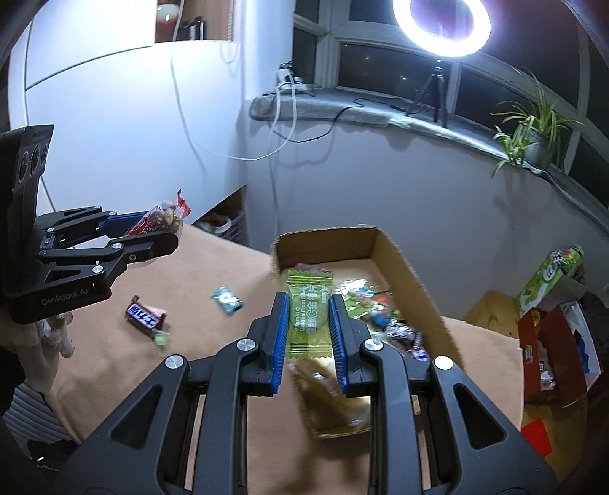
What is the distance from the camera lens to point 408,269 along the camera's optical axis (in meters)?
0.287

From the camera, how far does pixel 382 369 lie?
6.6 cm

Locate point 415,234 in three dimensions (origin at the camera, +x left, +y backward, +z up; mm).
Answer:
(-332, -663, 18)

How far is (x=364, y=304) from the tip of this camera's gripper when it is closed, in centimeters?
18.1

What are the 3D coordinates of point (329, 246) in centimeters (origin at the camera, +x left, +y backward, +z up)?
(-3.4, -35.4, -0.9)

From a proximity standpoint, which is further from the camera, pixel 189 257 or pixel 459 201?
pixel 459 201

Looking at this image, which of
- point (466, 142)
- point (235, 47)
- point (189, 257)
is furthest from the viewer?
point (235, 47)

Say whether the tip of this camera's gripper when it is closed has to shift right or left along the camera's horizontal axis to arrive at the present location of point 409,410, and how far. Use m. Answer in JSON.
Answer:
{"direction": "right", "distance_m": 0.028}

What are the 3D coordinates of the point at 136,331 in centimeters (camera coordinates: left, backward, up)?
(23.9, -24.8, -12.8)

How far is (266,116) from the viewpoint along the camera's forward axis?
63.6 cm

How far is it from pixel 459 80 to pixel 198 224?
146.1 cm

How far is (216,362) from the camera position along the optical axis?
2.62 inches

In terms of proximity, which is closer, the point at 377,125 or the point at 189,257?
the point at 189,257

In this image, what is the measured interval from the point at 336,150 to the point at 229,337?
55.6 centimetres

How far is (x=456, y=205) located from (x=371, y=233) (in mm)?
384

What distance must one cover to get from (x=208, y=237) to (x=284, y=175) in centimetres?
42.2

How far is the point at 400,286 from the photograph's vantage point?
30.3 cm

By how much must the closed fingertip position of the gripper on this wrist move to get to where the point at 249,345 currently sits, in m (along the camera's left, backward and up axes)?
(0.021, 0.053, -0.001)

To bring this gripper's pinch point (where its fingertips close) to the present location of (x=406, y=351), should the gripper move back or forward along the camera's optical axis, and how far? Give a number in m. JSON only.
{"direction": "forward", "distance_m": 0.097}

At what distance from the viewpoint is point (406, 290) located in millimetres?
291

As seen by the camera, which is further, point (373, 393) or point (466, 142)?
point (466, 142)

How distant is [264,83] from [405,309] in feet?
2.665

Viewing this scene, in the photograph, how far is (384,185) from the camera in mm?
625

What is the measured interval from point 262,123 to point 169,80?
340 millimetres

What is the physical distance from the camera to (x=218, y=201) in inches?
28.92

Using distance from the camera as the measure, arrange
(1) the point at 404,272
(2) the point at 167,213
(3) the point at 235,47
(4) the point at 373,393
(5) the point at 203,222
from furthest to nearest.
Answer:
(5) the point at 203,222 > (3) the point at 235,47 > (1) the point at 404,272 > (2) the point at 167,213 > (4) the point at 373,393

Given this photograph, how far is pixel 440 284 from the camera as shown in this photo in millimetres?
716
